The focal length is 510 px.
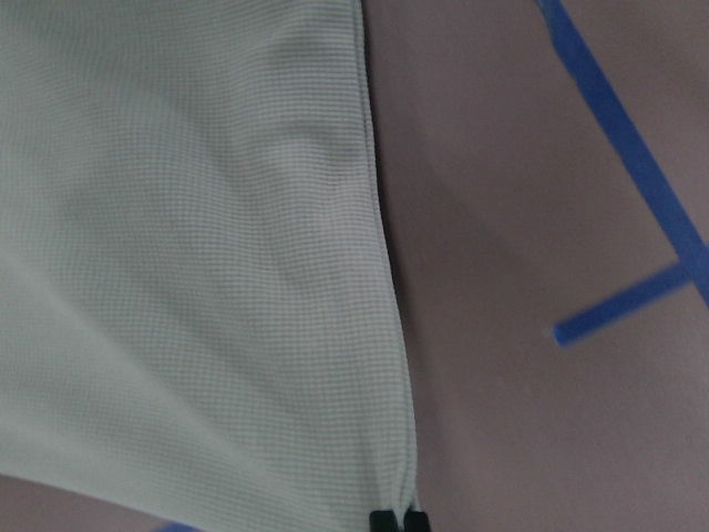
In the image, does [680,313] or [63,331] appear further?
[63,331]

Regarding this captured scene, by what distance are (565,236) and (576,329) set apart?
0.125 feet

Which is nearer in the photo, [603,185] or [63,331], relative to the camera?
[603,185]

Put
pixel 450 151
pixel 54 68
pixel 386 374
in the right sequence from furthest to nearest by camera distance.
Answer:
pixel 54 68, pixel 450 151, pixel 386 374

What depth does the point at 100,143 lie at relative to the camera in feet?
0.73

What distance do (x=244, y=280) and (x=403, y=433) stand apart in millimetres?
87

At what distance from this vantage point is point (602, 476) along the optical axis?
0.21 meters

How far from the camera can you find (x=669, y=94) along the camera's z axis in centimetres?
18.7

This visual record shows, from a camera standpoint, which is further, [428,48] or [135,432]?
[135,432]

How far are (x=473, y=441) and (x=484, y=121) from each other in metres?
0.13

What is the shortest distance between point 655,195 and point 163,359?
204 millimetres

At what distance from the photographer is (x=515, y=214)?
20.3cm

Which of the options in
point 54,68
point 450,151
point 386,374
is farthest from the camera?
point 54,68

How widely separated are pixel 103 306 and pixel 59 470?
91 millimetres

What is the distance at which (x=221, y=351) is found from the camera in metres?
0.21

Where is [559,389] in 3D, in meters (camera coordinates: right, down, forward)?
(0.084, 0.052, 0.211)

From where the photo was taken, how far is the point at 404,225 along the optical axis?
8.34 inches

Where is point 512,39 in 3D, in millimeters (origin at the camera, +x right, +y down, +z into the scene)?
(59, -85, 194)

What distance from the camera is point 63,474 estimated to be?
24.5 centimetres

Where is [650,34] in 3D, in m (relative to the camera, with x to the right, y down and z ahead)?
(0.107, -0.083, 0.185)

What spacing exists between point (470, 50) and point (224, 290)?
0.14m

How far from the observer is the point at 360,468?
0.18 m

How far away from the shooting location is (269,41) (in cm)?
20.7
